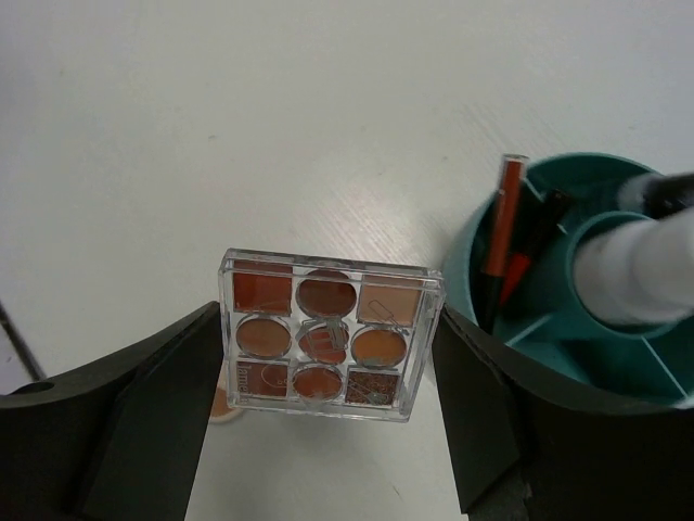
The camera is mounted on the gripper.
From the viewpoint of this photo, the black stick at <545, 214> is 0.229 m away.
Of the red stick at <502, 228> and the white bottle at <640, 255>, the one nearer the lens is the white bottle.
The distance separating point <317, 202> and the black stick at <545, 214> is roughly 0.169 m.
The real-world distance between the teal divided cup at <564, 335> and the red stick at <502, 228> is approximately 0.070 m.
